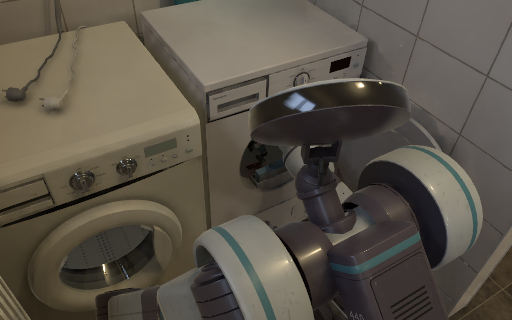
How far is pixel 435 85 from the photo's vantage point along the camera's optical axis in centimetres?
127.3

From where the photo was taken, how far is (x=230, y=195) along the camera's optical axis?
4.973ft

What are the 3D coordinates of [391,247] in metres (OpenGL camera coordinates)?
(0.202, -0.130, -0.630)

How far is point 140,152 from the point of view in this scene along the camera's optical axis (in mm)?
1022

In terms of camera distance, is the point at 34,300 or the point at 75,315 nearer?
the point at 34,300

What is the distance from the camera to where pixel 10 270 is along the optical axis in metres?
1.040

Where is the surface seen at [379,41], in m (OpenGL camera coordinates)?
(0.413, 0.396, -1.412)

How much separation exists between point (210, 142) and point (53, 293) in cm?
59.2

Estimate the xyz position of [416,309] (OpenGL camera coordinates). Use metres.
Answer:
(0.240, -0.224, -0.633)

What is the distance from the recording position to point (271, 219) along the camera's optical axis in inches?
69.07

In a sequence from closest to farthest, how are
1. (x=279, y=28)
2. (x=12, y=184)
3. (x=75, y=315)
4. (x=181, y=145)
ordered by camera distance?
1. (x=12, y=184)
2. (x=181, y=145)
3. (x=75, y=315)
4. (x=279, y=28)

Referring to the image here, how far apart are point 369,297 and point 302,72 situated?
0.844 meters

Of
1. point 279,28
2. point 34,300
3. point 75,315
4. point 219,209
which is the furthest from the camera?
point 219,209

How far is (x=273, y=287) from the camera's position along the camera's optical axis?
578mm

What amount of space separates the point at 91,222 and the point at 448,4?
109.1 centimetres

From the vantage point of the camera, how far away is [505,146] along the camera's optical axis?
1.138 m

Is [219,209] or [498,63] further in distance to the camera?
[219,209]

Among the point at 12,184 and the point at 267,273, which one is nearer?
the point at 267,273

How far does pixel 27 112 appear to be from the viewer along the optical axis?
1.030 meters

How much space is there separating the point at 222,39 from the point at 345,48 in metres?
0.394

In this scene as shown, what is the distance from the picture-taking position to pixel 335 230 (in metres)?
0.713

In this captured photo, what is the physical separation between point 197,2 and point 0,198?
38.67 inches

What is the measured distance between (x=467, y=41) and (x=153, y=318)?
1.035 meters
